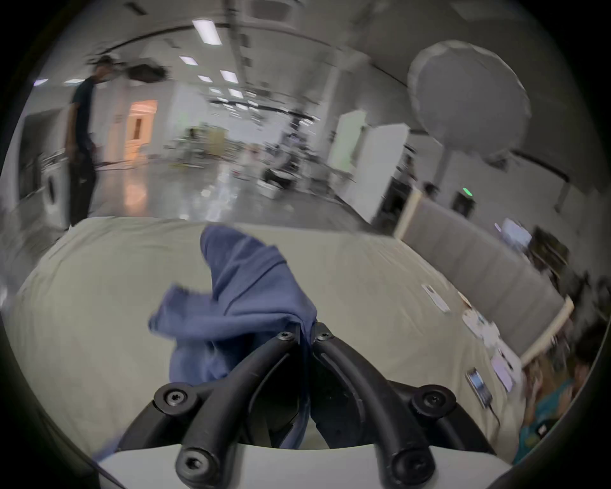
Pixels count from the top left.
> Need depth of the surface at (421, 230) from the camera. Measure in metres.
0.948 m.
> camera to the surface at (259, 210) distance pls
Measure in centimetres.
239.0 cm.
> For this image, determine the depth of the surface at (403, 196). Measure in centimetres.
360.0 cm.
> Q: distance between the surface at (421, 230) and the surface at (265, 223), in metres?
1.598 m.
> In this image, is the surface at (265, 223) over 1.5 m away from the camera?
Yes.
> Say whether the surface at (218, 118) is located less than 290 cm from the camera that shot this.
No.
